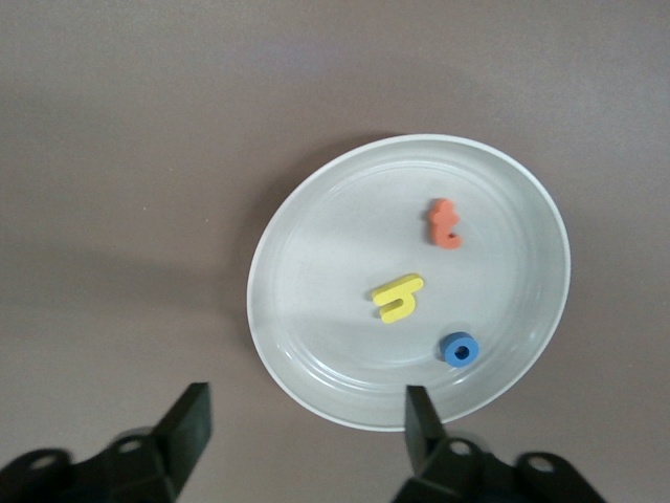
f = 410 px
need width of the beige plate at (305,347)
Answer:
Just about 7.7 inches.
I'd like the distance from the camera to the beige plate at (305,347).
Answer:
Roughly 10.6 inches.
